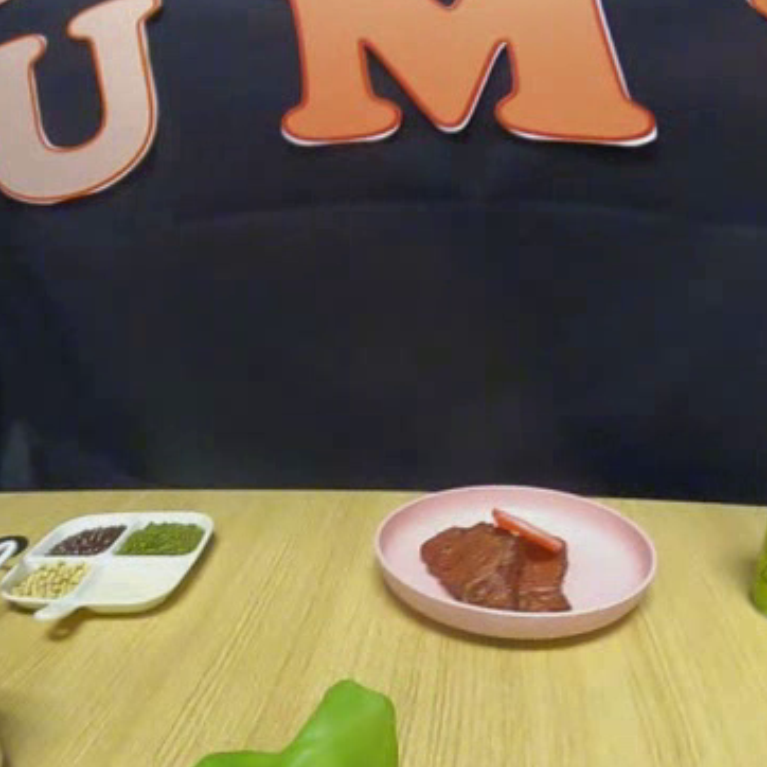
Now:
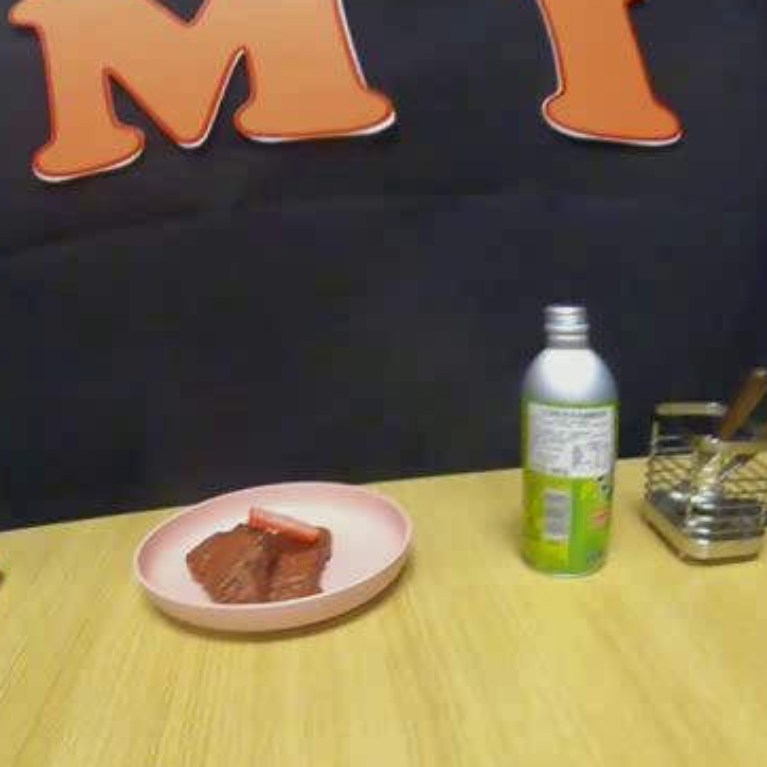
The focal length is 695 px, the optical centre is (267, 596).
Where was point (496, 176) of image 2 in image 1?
[747, 208]
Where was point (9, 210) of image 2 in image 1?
[247, 169]
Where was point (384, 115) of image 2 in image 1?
[646, 129]
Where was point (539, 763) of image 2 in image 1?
out of view
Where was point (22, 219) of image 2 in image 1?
[259, 179]
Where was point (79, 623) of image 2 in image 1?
[308, 601]
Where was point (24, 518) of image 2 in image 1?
[228, 479]
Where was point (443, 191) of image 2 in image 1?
[698, 213]
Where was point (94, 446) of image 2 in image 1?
[315, 417]
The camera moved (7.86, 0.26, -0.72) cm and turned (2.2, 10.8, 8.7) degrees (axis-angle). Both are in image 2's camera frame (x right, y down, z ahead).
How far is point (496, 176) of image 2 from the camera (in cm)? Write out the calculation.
Same point in image 1: (747, 208)
Lens distortion: too large to triangulate
Depth: about 54.0 cm
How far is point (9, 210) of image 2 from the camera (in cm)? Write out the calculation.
Same point in image 1: (247, 169)
Lens distortion: too large to triangulate
Depth: about 61.3 cm
